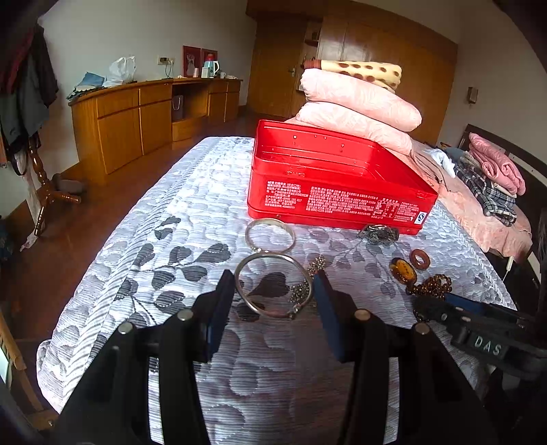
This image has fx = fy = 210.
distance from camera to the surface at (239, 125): 2.598 m
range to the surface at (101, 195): 1.046 m
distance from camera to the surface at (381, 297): 0.164 m
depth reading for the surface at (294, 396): 0.095 m
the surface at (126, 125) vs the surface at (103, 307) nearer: the surface at (103, 307)
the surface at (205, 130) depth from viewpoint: 2.070 m
